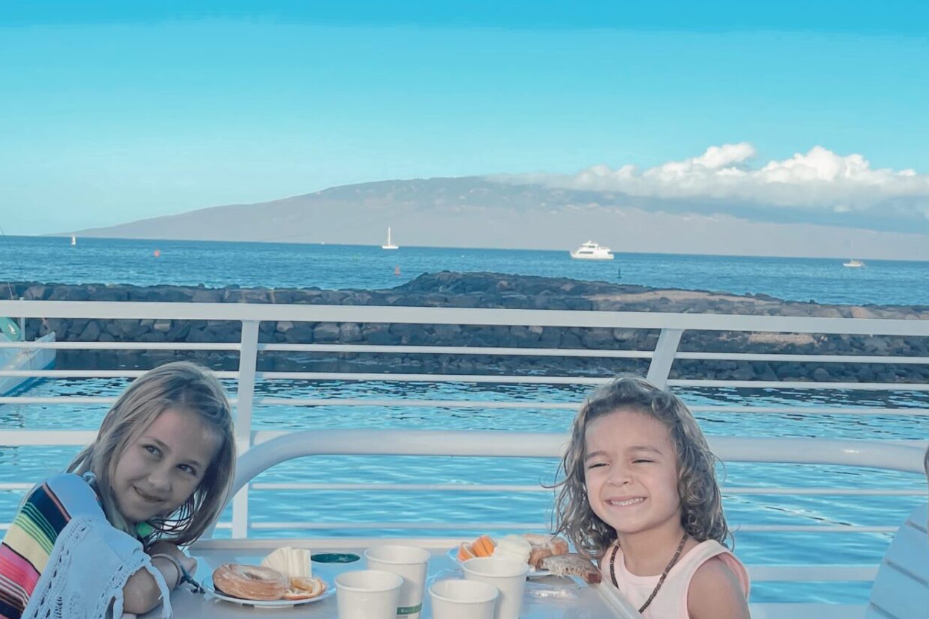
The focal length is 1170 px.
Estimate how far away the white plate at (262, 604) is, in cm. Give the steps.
Opposite edges: (216, 601), (331, 591)
Physical size ≈ 19.2 cm
Apparent size = √((331 − 216)² + (601 − 591)²) = 115 px
Depth = focal length × physical size ÷ apparent size = 1170 × 19.2 ÷ 115 = 195.3 cm
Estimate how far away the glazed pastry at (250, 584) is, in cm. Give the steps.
Opposite edges: (211, 578), (289, 587)
Physical size ≈ 13.3 cm
Apparent size = √((289 − 211)² + (587 − 578)²) = 79 px
Depth = focal length × physical size ÷ apparent size = 1170 × 13.3 ÷ 79 = 197.0 cm
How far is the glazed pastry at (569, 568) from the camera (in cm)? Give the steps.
Opposite edges: (538, 561), (601, 576)
Physical size ≈ 12.1 cm
Apparent size = √((601 − 538)² + (576 − 561)²) = 65 px
Depth = focal length × physical size ÷ apparent size = 1170 × 12.1 ÷ 65 = 217.8 cm
